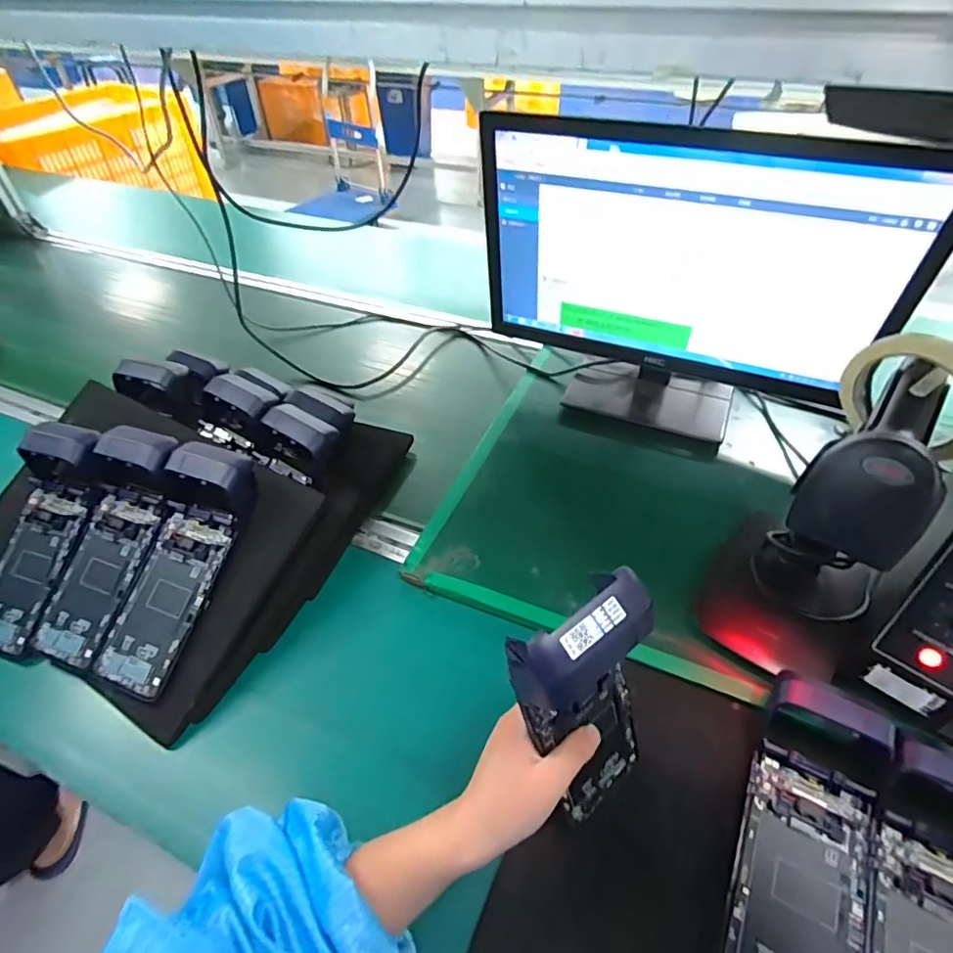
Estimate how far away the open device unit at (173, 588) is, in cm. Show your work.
Opposite edges: (223, 448), (133, 697)
True size ≈ 23.9 cm
Size in pixels = √((223 - 133)² + (697 - 448)²) = 265 px
Focal length ≈ 550 px
Distance from the camera = focal length × true size / size in pixels = 550 × 23.9 / 265 = 49.6 cm
